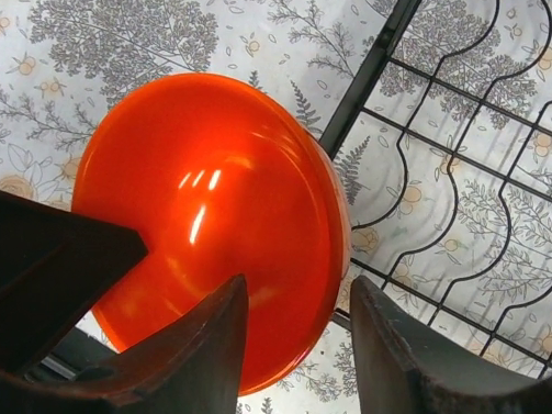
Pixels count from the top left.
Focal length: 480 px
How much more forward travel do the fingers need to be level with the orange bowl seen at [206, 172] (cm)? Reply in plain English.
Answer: Roughly 5.9 cm.
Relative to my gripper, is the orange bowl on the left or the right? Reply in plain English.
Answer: Should be left.
